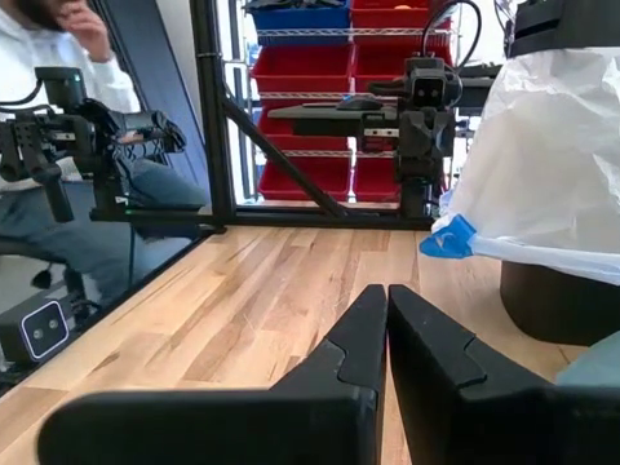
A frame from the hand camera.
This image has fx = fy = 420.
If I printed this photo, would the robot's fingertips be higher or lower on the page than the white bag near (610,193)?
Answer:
Lower.
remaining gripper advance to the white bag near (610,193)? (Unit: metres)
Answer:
Approximately 0.205 m.
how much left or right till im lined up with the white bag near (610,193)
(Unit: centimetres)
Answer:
Right: 18.4 cm.
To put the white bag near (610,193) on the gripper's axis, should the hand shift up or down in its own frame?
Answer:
Down.
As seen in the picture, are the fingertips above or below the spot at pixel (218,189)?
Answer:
Below.
